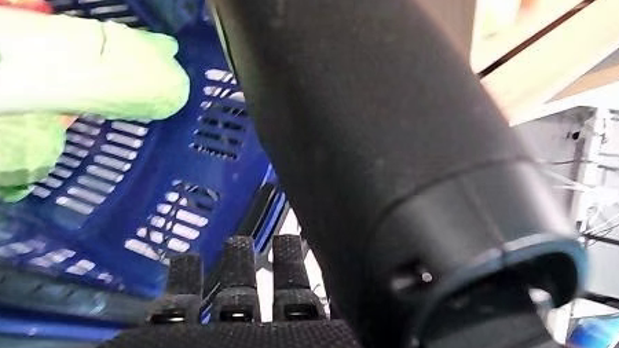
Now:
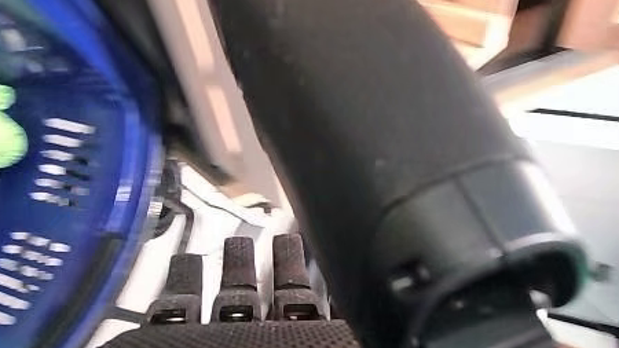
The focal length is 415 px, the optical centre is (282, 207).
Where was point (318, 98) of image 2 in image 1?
on the gripper
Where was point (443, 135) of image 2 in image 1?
on the gripper
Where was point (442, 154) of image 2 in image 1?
on the gripper
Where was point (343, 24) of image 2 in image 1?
moved
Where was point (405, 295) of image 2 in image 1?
on the gripper
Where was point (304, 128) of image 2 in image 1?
on the gripper
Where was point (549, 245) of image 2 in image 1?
on the gripper
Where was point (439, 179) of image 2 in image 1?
on the gripper
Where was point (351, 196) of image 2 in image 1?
on the gripper
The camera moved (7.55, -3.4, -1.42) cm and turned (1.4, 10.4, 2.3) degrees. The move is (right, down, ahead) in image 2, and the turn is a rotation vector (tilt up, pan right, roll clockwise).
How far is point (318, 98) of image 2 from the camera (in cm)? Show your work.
In image 1: it moves with the camera, so can't triangulate
Estimated depth ≈ 6.6 cm
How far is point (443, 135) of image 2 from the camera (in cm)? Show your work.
In image 1: it moves with the camera, so can't triangulate
Estimated depth ≈ 5.8 cm
